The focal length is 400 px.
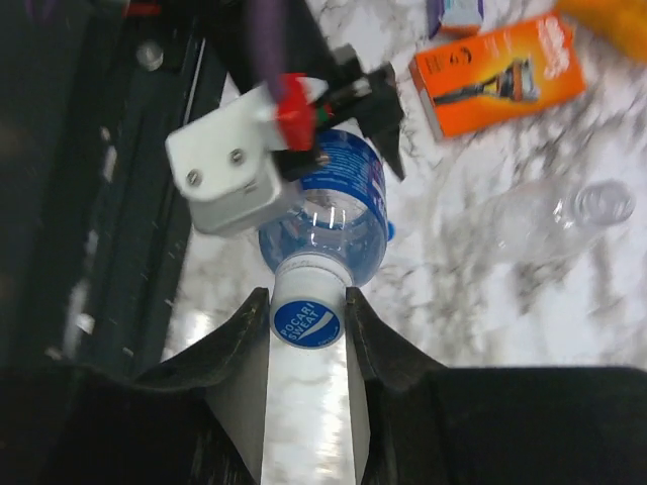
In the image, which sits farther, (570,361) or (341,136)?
(570,361)

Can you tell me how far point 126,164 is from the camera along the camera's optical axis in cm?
43.2

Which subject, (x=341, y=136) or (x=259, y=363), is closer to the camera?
(x=259, y=363)

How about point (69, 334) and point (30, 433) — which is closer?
point (30, 433)

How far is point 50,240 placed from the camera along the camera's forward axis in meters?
0.421

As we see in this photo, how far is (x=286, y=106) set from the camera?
4.54 inches

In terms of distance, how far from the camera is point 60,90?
434 mm

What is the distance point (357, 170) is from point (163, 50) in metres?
0.375

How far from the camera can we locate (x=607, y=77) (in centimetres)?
46.5

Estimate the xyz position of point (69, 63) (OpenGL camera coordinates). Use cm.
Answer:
(-28.6, 20.2, -43.7)

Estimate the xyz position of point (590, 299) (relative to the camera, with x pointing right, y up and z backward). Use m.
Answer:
(0.300, -0.062, -0.446)

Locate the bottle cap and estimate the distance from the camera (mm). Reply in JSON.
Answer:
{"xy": [307, 321], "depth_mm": 136}

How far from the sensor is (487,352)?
0.436 metres

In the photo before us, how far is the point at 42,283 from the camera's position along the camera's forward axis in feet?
1.370

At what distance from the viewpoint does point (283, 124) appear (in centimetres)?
11.8

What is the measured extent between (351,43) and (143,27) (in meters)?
0.235

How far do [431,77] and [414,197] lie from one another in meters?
0.132

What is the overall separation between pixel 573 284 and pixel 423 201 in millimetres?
196
